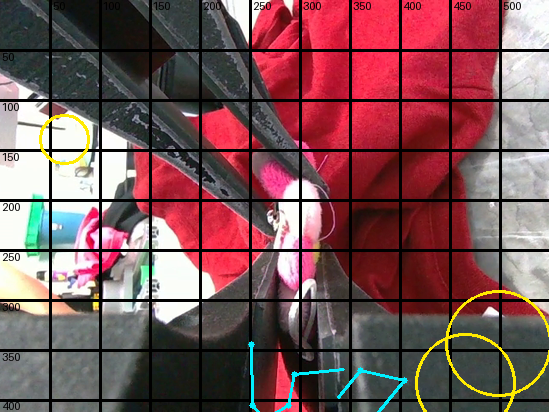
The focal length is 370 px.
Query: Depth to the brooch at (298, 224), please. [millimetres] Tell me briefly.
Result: In camera coordinates, the brooch at (298, 224) has a depth of 103 millimeters.
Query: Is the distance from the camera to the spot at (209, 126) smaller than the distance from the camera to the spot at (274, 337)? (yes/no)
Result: no
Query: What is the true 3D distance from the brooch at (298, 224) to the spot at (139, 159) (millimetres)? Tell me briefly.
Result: The real-world distance between the brooch at (298, 224) and the spot at (139, 159) is approximately 336 millimeters.
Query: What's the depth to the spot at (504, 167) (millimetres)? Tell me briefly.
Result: Seen from the camera, the spot at (504, 167) lies at a depth of 132 millimeters.
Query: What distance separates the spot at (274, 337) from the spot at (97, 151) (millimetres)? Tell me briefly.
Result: The spot at (274, 337) and the spot at (97, 151) sit about 3141 millimeters from each other.
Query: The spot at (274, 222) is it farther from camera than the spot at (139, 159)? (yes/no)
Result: no
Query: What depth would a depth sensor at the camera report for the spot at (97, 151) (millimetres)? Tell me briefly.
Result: The range from the camera to the spot at (97, 151) is 2923 millimeters.
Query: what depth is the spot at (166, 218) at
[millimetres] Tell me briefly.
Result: Measured from the camera, the spot at (166, 218) is 403 millimeters away.
